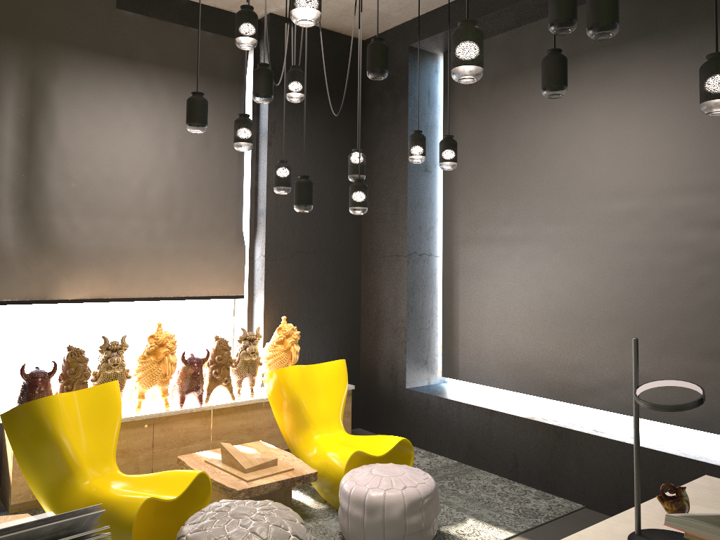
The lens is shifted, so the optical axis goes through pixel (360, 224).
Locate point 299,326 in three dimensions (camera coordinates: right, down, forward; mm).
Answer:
(-568, 949, 5806)

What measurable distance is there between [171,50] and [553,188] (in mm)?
3437

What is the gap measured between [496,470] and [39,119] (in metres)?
4.41

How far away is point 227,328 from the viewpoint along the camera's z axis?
19.4ft

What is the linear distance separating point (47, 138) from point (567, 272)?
13.6 feet

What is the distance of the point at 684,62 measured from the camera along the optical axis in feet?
14.0

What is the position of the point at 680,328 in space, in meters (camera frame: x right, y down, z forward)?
(2.17, 0.70, 4.20)

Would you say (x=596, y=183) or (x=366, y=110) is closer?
(x=596, y=183)

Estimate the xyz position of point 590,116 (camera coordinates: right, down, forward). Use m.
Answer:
(1.79, -0.84, 4.81)

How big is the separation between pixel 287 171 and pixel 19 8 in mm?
2442

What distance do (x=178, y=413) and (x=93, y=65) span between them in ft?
9.22

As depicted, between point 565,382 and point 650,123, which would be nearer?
point 650,123

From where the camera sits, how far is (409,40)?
587 centimetres

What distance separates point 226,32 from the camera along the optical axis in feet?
18.7

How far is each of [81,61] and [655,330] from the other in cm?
475

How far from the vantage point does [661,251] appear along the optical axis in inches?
170

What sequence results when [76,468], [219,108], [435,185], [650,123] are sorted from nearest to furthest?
[76,468], [650,123], [219,108], [435,185]

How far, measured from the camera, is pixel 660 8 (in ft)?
14.5

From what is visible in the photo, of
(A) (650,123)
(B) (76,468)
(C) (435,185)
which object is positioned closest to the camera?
(B) (76,468)

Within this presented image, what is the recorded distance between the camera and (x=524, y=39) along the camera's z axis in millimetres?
5345

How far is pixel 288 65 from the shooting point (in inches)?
230

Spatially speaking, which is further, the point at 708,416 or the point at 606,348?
the point at 606,348

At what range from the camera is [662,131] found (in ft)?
14.3
